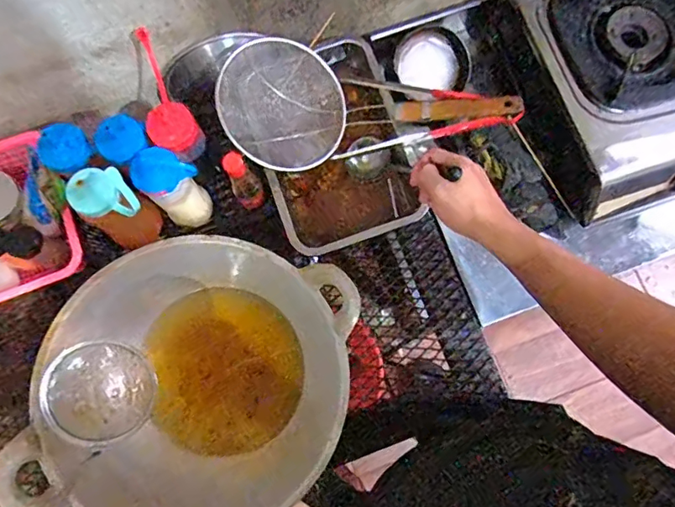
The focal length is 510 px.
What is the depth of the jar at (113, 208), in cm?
68.4
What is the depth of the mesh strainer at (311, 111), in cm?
73.7
